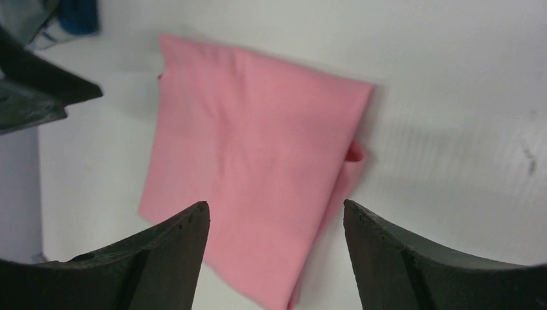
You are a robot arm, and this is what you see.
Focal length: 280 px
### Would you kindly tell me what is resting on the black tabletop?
The tabletop is actually white.

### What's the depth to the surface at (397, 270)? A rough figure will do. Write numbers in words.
Eight centimetres.

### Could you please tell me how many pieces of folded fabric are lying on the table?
There is one piece of folded fabric on the table.

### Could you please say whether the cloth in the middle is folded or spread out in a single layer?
The cloth is folded.

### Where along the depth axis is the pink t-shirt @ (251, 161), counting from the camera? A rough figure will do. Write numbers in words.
Twenty-seven centimetres.

